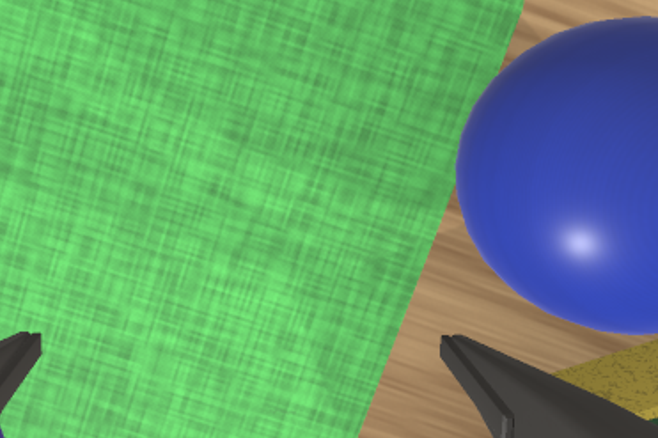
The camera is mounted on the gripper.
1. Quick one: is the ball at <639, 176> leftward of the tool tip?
No.
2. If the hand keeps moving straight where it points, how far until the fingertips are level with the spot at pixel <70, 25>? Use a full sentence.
Counting only the direction the gripper points, the spot at pixel <70, 25> is ahead of the jaw tips by 0.014 meters.
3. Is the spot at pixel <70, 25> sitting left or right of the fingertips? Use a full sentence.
From the hand's current position, the spot at pixel <70, 25> is to the left.
